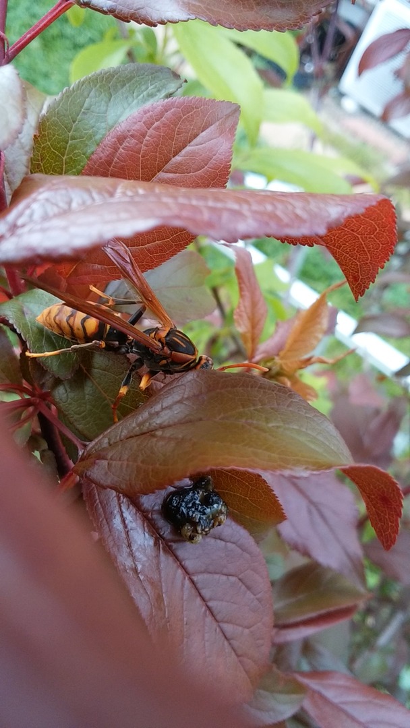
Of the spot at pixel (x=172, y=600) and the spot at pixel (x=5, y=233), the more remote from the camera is the spot at pixel (x=172, y=600).
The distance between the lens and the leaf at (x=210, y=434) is 8.4 cm.
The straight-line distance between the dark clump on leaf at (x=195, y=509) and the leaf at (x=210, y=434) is 1.3 cm.
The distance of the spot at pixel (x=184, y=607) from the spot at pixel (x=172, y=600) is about 0.2 cm.
